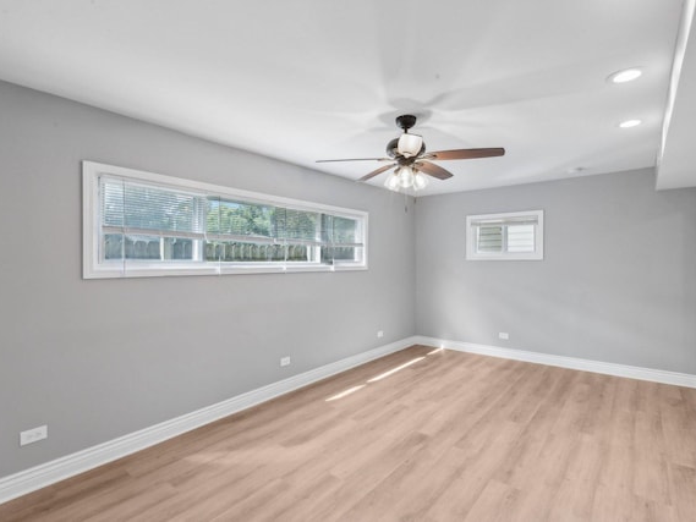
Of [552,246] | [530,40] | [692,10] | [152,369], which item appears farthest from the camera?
[552,246]

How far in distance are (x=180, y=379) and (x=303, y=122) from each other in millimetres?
2394

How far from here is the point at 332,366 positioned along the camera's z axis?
15.3ft

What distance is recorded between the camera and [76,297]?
2.61m

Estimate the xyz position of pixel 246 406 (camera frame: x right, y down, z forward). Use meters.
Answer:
(-1.00, 1.44, 3.67)

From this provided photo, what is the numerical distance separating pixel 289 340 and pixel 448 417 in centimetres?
183

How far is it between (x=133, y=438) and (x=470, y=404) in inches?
119

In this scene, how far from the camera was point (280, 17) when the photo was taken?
171 cm

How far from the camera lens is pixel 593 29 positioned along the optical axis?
1733 mm

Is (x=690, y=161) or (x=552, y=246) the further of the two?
(x=552, y=246)

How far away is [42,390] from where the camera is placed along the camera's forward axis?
2456mm

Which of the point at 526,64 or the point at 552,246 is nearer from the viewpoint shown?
the point at 526,64

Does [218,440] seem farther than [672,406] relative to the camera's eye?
No

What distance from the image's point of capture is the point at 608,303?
4588 millimetres

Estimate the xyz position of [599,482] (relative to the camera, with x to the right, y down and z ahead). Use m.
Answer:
(1.67, 1.47, 2.42)

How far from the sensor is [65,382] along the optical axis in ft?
8.38

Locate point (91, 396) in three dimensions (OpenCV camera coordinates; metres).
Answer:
(-1.83, 0.97, 2.67)

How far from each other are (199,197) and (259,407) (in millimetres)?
2114

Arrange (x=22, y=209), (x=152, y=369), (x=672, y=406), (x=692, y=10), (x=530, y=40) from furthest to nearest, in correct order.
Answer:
(x=672, y=406) → (x=152, y=369) → (x=22, y=209) → (x=530, y=40) → (x=692, y=10)

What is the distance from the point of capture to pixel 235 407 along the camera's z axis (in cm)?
358

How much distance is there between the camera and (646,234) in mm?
4344

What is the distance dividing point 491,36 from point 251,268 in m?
2.83

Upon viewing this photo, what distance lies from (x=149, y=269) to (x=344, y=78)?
209 cm
